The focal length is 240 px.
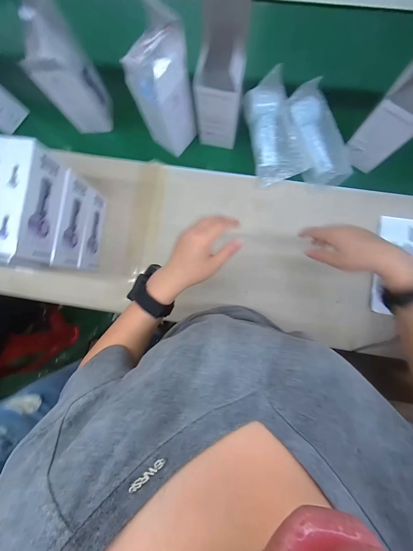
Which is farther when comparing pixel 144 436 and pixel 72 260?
pixel 72 260

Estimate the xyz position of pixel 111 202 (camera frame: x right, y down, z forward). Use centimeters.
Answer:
(-21.0, -16.2, 54.0)

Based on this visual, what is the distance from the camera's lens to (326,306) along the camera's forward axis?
508mm

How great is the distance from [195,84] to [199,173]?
0.529ft

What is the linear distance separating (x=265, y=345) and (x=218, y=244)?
0.480ft

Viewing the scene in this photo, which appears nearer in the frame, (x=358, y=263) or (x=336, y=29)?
(x=358, y=263)

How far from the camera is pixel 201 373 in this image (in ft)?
0.655

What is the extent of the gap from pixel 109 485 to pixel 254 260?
46.2 centimetres

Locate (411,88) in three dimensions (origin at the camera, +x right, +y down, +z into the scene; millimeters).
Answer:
(312, -284, 371)

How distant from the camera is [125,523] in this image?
0.135 metres

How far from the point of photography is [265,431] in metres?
0.175

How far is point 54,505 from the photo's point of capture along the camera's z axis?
13.3 centimetres

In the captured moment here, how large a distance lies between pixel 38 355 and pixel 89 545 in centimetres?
129.3

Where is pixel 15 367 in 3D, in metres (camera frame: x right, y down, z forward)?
(-0.846, 0.408, 1.078)

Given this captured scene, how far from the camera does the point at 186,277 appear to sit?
1.058 ft

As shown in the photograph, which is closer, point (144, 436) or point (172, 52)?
point (144, 436)

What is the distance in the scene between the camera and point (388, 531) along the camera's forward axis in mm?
139

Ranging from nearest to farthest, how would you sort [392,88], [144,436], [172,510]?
[172,510] → [144,436] → [392,88]

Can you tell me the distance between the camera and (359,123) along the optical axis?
0.443 meters

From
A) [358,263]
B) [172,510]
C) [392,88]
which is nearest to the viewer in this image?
[172,510]

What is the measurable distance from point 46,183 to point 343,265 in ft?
1.493

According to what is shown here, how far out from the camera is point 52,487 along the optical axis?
0.139 m

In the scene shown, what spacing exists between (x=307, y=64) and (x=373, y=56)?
0.356ft
